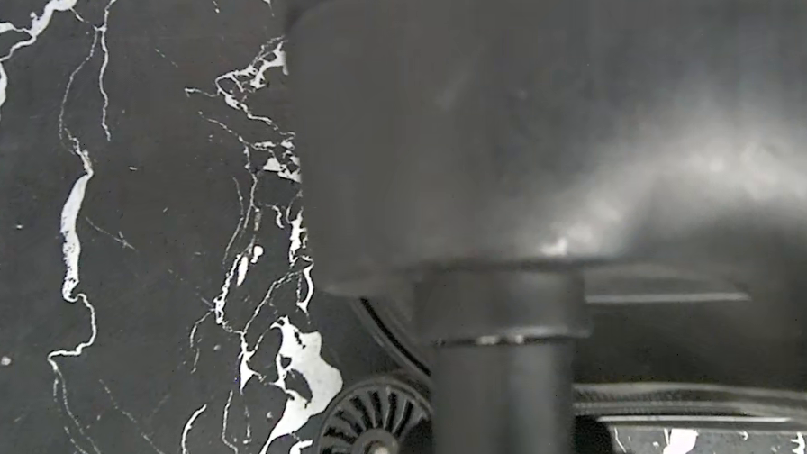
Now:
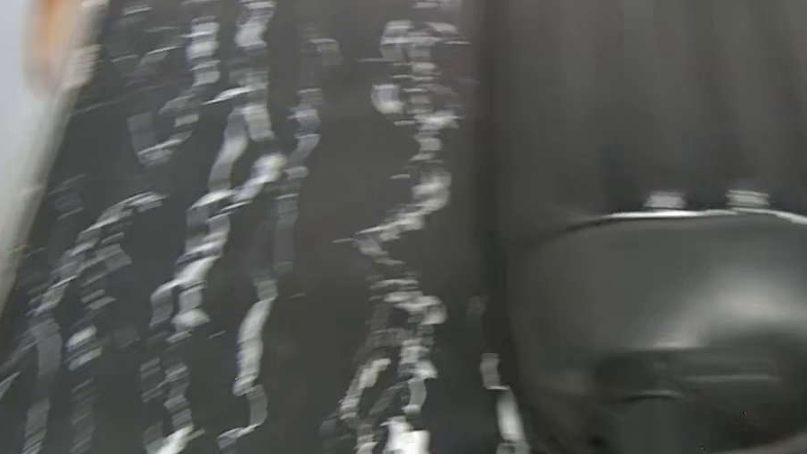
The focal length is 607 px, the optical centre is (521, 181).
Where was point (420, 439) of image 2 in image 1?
[313, 342]
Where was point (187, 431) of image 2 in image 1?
out of view
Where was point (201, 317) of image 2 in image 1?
out of view
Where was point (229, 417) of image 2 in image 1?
[52, 335]
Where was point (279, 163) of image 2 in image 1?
out of view
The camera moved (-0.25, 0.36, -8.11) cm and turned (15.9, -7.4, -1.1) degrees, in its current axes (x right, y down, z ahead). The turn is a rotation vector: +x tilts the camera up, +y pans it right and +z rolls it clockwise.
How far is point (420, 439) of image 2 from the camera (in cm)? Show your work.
In image 1: (313, 342)
Lens distortion: small, but non-square pixels can throw off triangulation
Depth by eye ≈ 31.5 cm
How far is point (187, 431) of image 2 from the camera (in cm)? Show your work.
In image 1: out of view, so can't triangulate
Depth by eye ≈ 31.3 cm
